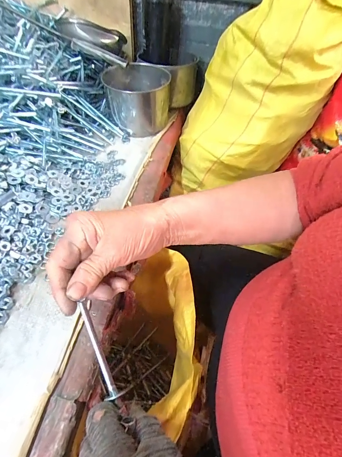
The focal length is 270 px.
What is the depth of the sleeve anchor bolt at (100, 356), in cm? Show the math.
Edges: (83, 301), (114, 400)
True span: about 9.4 cm
Apparent span = sqrt((114 - 83)^2 + (400 - 301)^2) = 104 px
Depth = focal length * true span / apparent span = 270 * 9.4 / 104 = 24.4 cm
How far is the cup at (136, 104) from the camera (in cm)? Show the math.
Edges: (137, 63), (137, 137)
True span: about 15.5 cm
Apparent span = 137 - 63 = 74 px
Depth = focal length * true span / apparent span = 270 * 15.5 / 74 = 56.6 cm
